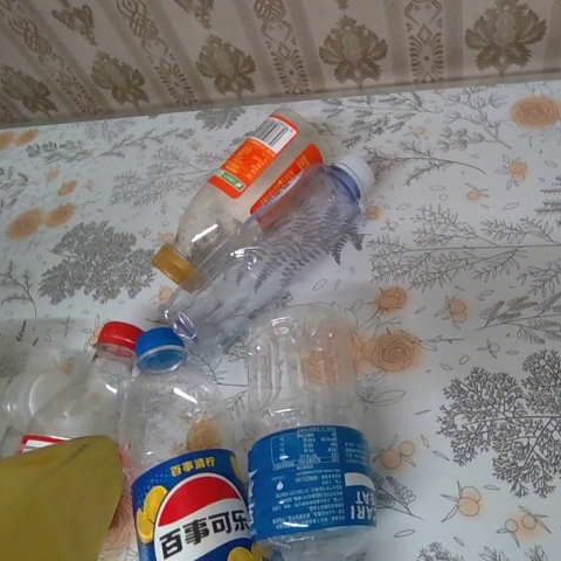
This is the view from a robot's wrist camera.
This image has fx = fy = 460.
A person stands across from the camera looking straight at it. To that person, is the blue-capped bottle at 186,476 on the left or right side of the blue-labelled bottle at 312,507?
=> right
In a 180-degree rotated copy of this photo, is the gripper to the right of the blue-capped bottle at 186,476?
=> no
